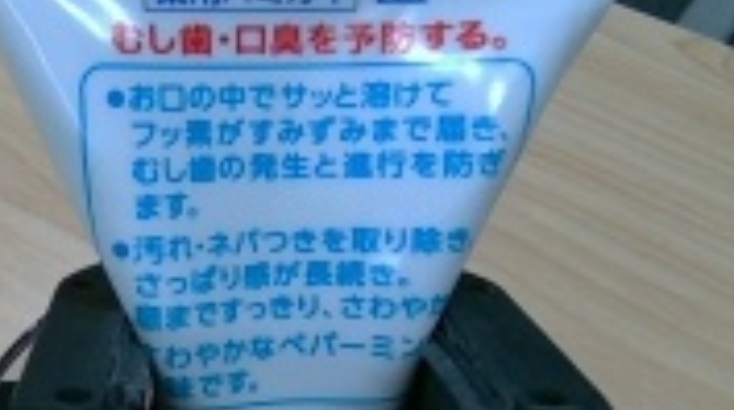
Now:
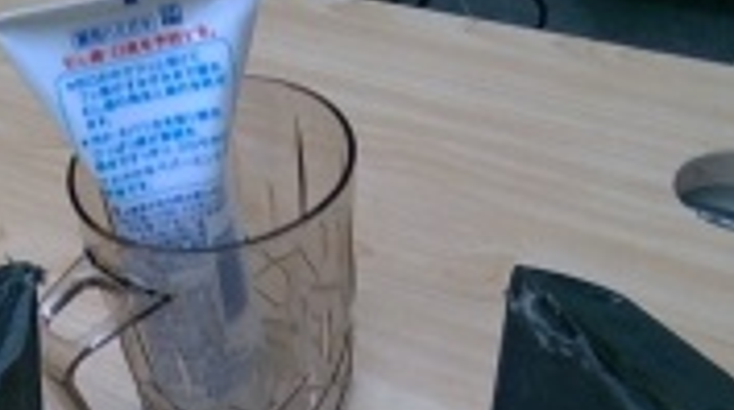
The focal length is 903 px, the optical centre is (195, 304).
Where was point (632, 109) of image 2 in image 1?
out of view
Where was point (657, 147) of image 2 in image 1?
out of view
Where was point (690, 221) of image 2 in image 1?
out of view
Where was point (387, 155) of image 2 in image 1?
hidden
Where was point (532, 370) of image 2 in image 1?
on the gripper
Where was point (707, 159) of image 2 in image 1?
out of view
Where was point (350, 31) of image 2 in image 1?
out of view
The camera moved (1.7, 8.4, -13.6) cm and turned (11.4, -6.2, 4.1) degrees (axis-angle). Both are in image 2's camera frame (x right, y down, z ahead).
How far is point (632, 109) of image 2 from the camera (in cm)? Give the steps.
In image 1: out of view, so can't triangulate
Estimated depth ≈ 38.7 cm
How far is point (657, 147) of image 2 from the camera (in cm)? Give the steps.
In image 1: out of view, so can't triangulate
Estimated depth ≈ 36.8 cm
